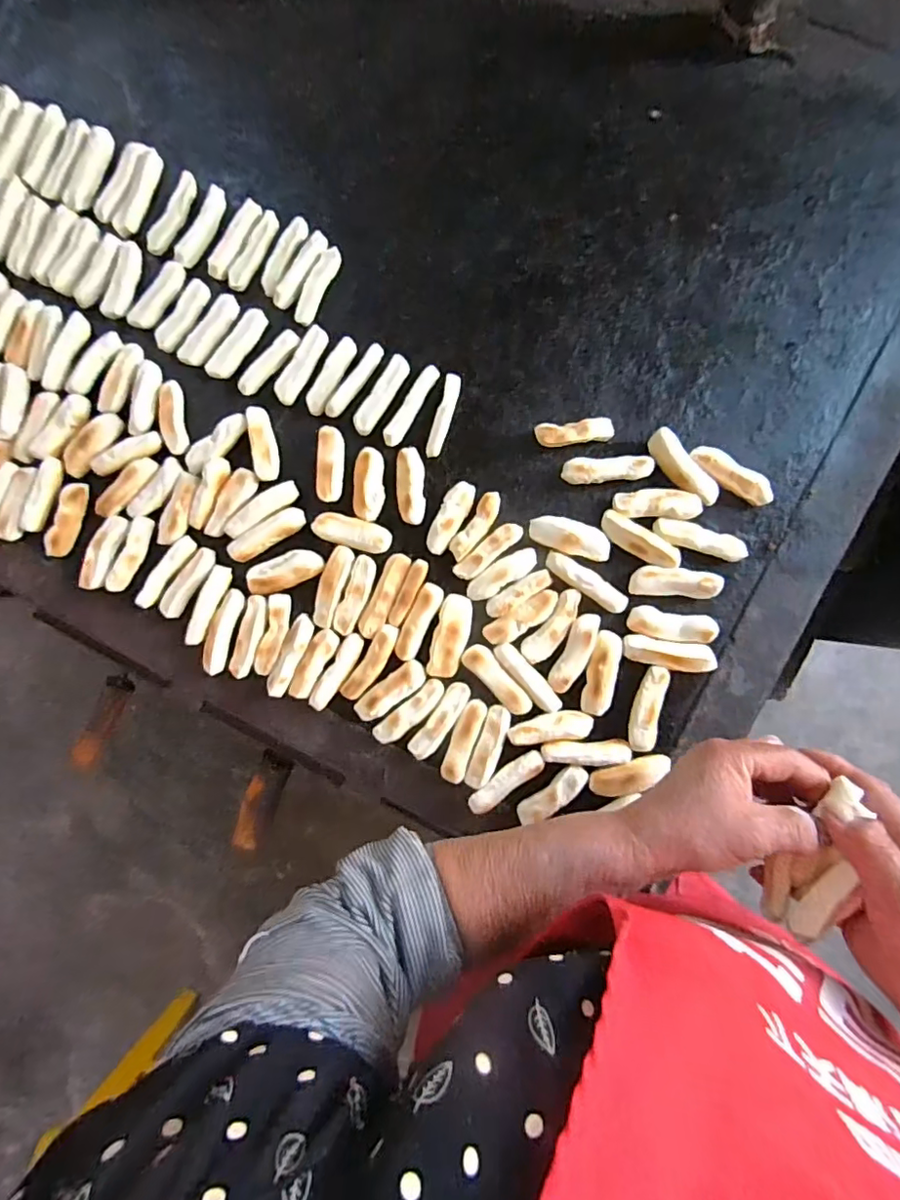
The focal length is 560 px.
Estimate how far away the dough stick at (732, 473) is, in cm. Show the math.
Opposite edges: (691, 451), (773, 500)
Real size ≈ 7.7 cm
Apparent size = sqrt((773 - 691)^2 + (500 - 451)^2) = 96 px
Distance from the camera = focal length * real size / apparent size = 560 * 7.7 / 96 = 44.9 cm
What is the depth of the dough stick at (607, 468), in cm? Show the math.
Opposite edges: (560, 472), (654, 468)
Real size ≈ 7.6 cm
Apparent size = sqrt((654 - 560)^2 + (472 - 468)^2) = 94 px
Distance from the camera = focal length * real size / apparent size = 560 * 7.6 / 94 = 45.3 cm
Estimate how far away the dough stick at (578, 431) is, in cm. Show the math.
Opposite edges: (535, 437), (614, 428)
Real size ≈ 6.6 cm
Apparent size = sqrt((614 - 535)^2 + (437 - 428)^2) = 80 px
Distance from the camera = focal length * real size / apparent size = 560 * 6.6 / 80 = 46.2 cm
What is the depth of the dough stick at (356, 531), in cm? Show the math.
Opposite edges: (311, 522), (391, 544)
Real size ≈ 6.9 cm
Apparent size = sqrt((391 - 311)^2 + (544 - 522)^2) = 83 px
Distance from the camera = focal length * real size / apparent size = 560 * 6.9 / 83 = 46.6 cm
